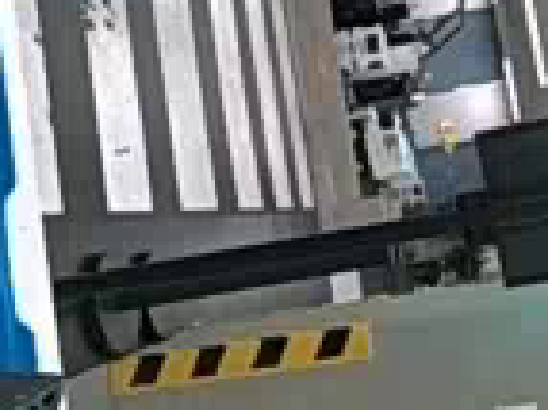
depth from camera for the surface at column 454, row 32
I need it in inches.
It's roughly 302.4 inches from the lens.

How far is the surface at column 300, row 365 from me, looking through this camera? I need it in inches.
Its depth is about 98.8 inches.

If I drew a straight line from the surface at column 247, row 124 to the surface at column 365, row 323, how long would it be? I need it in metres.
Estimated: 2.590 metres.

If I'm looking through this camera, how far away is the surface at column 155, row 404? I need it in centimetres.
That's 261.2 centimetres.

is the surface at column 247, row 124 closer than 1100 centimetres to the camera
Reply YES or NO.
YES

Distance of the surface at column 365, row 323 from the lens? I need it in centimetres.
The depth is 249.3 centimetres.

